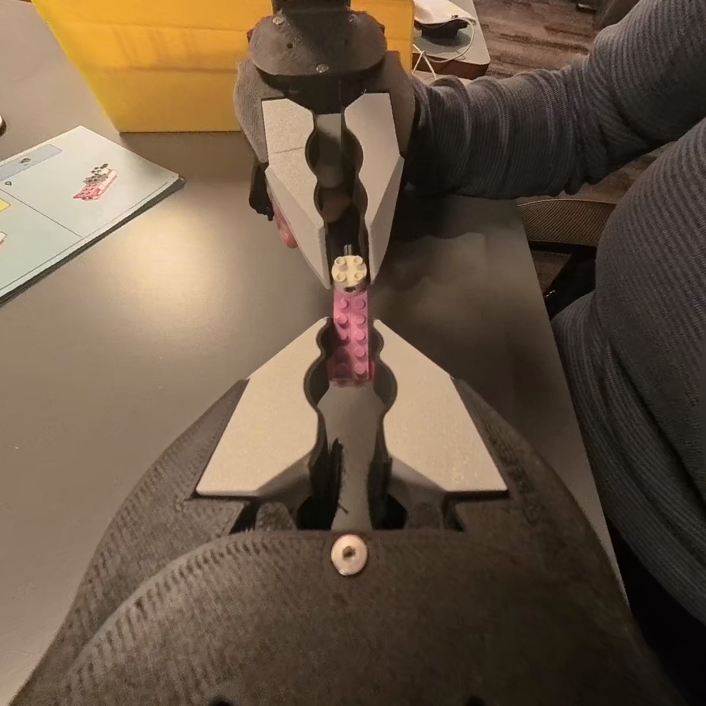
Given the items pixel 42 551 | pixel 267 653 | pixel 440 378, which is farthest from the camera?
pixel 42 551

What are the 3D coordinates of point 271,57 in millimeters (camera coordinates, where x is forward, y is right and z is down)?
(153, -42, -153)

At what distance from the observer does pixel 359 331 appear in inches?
5.31

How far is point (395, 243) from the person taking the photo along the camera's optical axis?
0.847ft

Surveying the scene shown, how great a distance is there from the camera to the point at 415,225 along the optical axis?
0.272 metres

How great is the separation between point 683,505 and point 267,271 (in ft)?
1.045

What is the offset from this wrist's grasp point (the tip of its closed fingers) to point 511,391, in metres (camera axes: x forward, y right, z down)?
(0.054, 0.110, 0.042)

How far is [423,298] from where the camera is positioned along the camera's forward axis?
0.770ft

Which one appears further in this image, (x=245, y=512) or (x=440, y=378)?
(x=440, y=378)

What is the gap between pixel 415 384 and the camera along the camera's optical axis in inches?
3.70

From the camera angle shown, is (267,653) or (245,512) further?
(245,512)

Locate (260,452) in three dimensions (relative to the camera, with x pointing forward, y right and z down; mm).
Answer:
(72, -22, 24)

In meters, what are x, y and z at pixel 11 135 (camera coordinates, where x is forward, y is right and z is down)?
(0.264, -0.305, -0.194)

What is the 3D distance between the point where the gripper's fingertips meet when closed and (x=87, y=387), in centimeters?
16.3

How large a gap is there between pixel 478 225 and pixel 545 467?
0.270 m

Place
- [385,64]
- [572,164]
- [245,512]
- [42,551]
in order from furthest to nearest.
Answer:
[572,164] > [385,64] > [42,551] > [245,512]

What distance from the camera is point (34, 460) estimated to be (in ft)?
0.510

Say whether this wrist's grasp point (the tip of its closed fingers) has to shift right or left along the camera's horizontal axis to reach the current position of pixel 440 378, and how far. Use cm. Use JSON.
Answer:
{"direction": "right", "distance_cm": 2.8}

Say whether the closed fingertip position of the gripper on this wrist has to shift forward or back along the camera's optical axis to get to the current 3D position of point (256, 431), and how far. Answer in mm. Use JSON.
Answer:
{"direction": "back", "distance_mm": 75}

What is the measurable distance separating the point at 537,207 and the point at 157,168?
1.472 feet

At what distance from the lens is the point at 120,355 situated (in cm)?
18.6

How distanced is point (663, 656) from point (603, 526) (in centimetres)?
15.5

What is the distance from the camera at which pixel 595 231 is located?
0.393m

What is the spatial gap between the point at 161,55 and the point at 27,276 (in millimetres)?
202

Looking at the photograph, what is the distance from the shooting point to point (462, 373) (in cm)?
20.8

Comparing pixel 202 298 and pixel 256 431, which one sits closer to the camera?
pixel 256 431

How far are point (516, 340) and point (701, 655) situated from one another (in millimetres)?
253
